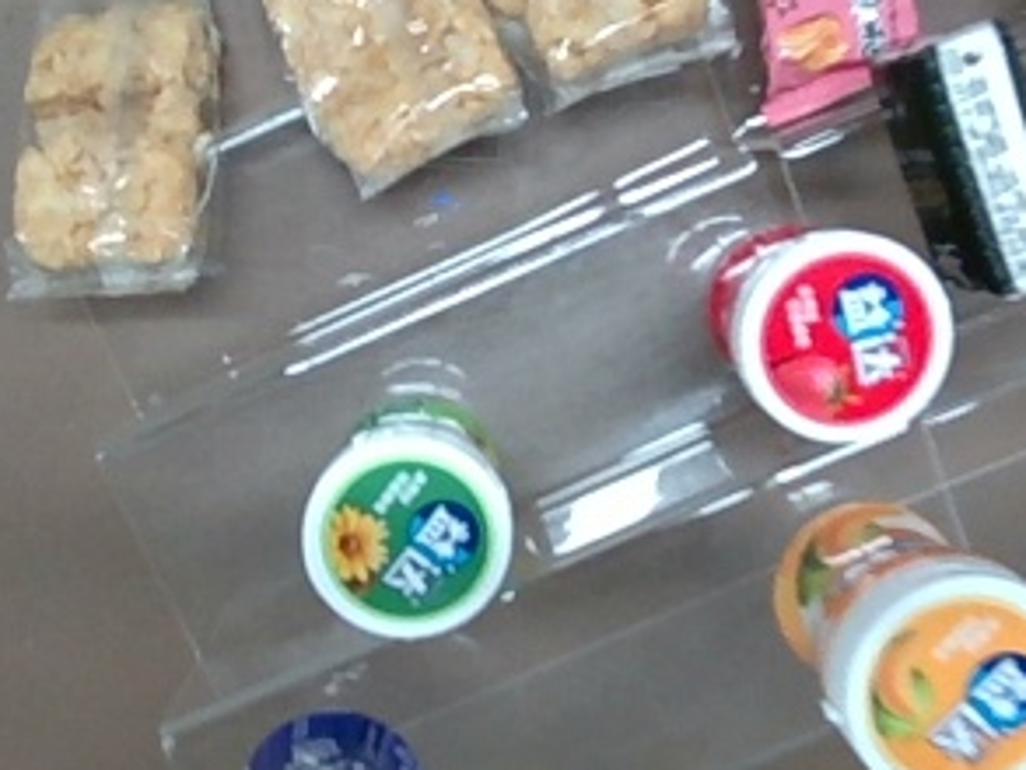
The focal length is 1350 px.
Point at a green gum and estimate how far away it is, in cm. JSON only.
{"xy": [411, 537], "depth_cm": 35.3}
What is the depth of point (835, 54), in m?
0.44
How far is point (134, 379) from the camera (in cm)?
51.5
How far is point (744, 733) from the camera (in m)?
0.54
